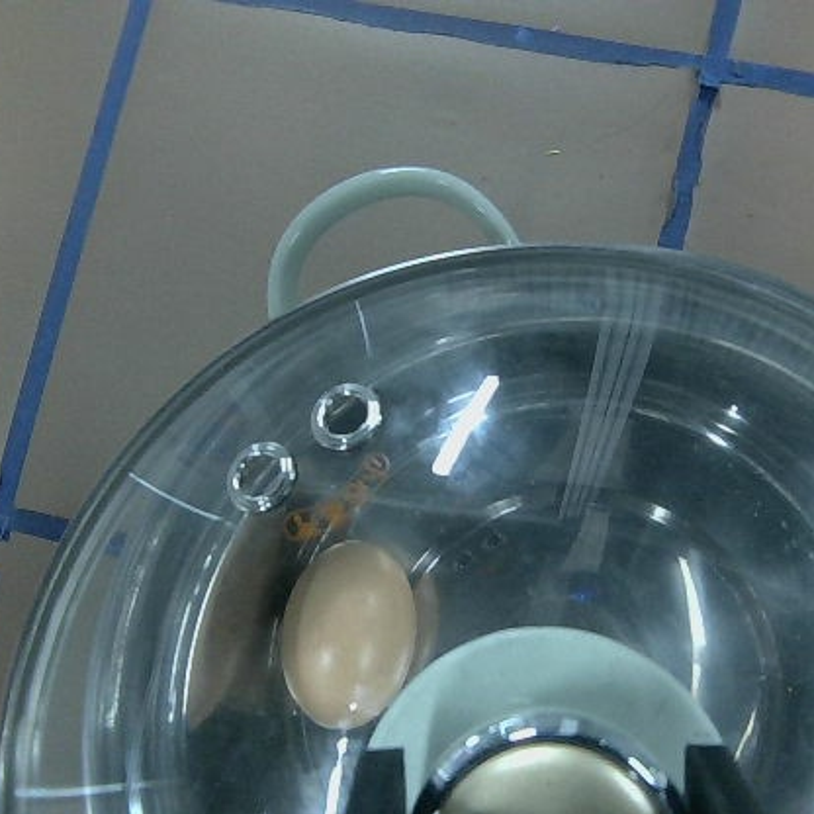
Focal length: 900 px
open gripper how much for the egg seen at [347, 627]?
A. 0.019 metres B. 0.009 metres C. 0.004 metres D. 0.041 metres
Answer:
D. 0.041 metres
